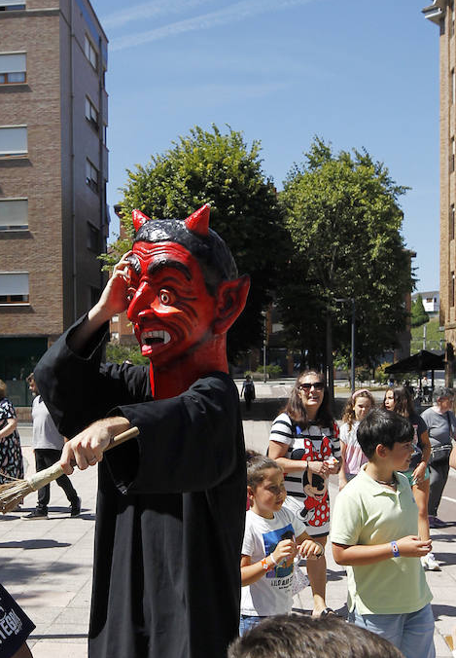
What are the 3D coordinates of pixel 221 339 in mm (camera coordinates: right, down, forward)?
(-22, 34, 3013)

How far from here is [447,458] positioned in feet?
34.3

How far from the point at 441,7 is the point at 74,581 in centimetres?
3720

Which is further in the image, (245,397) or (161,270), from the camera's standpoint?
(245,397)

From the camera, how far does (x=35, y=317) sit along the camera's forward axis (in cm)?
3519

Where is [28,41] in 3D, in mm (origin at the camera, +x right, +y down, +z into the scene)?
(-7198, -10221, 35662)

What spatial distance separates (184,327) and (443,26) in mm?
40723

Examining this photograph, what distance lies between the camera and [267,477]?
15.5 feet

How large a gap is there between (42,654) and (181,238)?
3.92 metres

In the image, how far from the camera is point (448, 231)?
1579 inches

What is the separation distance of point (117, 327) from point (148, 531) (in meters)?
59.8

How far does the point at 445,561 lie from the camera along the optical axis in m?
9.28

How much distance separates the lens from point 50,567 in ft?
28.6

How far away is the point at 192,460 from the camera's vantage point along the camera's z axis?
237 cm

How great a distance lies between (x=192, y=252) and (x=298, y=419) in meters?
4.20

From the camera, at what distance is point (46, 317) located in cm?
3509

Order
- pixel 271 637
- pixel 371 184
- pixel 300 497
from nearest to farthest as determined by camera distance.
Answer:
pixel 271 637 → pixel 300 497 → pixel 371 184

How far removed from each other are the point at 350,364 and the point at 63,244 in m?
20.2

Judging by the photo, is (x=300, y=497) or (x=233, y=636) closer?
(x=233, y=636)

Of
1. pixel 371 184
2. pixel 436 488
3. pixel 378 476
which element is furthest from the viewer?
pixel 371 184

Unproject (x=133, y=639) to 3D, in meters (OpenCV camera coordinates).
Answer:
(-0.28, 0.93, 2.80)

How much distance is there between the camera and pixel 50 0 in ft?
117

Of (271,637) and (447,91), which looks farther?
(447,91)
